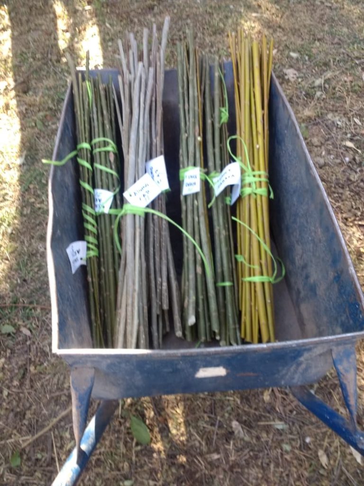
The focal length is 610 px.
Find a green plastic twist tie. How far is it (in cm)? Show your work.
Position in the image: (158, 213)
Edge pixels: (110, 209), (209, 266)
Size in pixels = √((209 - 110)² + (266 - 209)²) = 114 px
True size ≈ 26.4 cm
Distance = focal length × true size / size in pixels = 610 × 26.4 / 114 = 141.3 cm
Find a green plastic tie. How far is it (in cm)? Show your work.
Position in the image: (86, 187)
Edge pixels: (86, 80), (91, 256)
Size in pixels = √((91 - 86)² + (256 - 80)²) = 176 px
True size ≈ 42.5 cm
Distance = focal length × true size / size in pixels = 610 × 42.5 / 176 = 147.3 cm
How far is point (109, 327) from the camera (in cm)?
145.8
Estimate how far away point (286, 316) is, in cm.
151.2
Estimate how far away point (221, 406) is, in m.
1.581
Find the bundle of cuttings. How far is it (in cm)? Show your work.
Position in the image: (139, 219)
Edge pixels: (143, 32), (146, 345)
Size in pixels = √((146 - 143)² + (345 - 32)²) = 313 px
True size ≈ 74.0 cm
Distance = focal length × true size / size in pixels = 610 × 74.0 / 313 = 144.2 cm
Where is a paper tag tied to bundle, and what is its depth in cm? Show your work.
Position in the image: (229, 180)
Edge pixels: (230, 203), (233, 162)
Size in pixels = √((233 - 230)² + (203 - 162)²) = 41 px
True size ≈ 9.8 cm
Distance = focal length × true size / size in pixels = 610 × 9.8 / 41 = 145.8 cm
